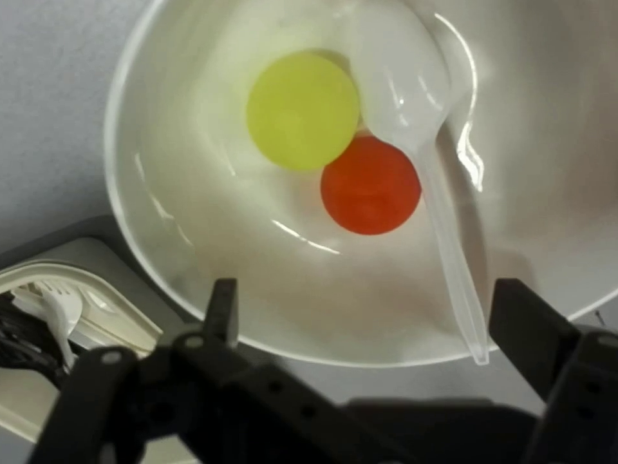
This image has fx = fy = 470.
Exceeds 6 cm in width: the yellow-green ball? (Y/N) N
Hey, which is nearer the camera, the yellow-green ball or the white bowl? the yellow-green ball
Can you estimate how far the white spoon at <396, 62> is from the white bowl at <365, 298>? approximately 11.7 cm
